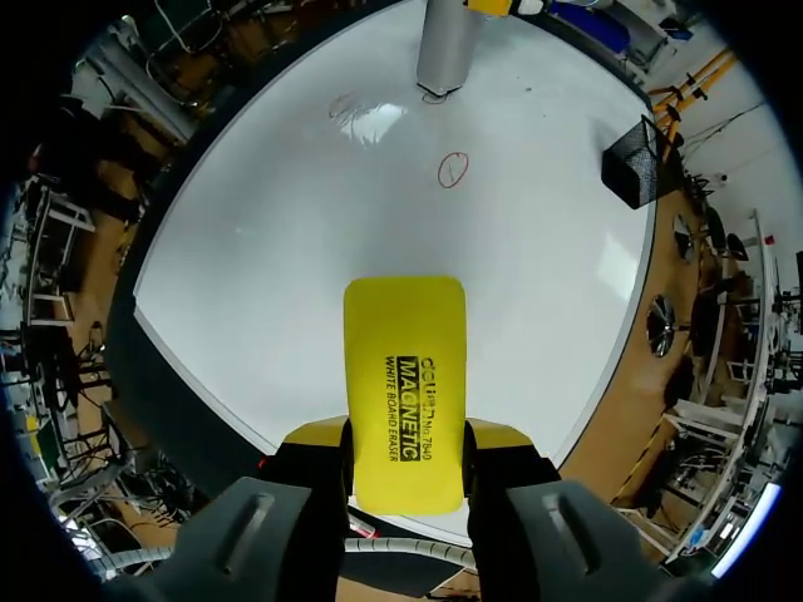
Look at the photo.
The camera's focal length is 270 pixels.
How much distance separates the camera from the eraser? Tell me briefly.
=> Roughly 0.096 m from the viewpoint.
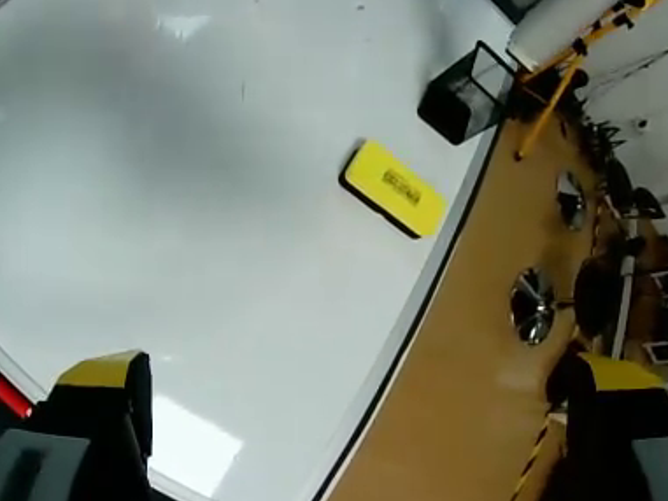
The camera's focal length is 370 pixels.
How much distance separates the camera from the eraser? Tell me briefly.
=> Roughly 0.363 m from the viewpoint.
